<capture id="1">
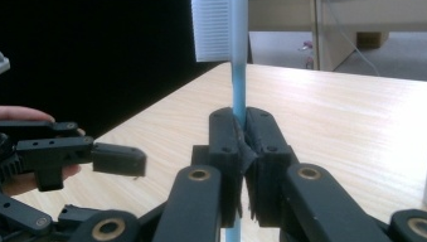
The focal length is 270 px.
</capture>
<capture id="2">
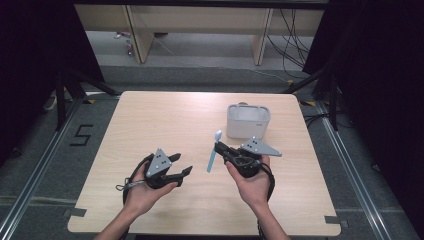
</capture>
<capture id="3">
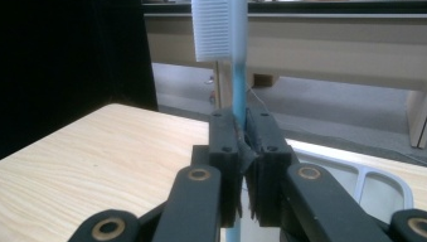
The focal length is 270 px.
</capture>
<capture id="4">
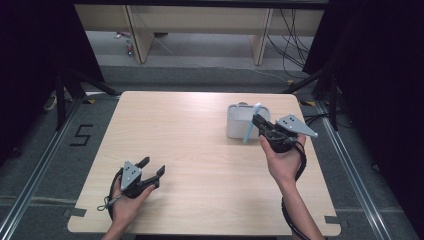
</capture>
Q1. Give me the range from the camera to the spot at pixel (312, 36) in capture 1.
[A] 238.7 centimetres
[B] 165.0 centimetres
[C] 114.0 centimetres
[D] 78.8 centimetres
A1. [B]

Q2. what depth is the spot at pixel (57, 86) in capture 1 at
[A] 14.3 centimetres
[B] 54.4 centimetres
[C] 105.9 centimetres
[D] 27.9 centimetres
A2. [C]

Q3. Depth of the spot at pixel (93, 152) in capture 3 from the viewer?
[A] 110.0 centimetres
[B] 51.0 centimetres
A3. [B]

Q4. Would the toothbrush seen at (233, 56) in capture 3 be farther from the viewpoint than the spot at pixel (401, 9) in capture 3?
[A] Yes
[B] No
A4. [B]

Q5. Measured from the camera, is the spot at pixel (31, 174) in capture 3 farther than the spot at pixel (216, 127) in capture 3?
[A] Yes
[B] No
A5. [A]

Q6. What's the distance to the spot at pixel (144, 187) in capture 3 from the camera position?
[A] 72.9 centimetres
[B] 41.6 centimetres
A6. [B]

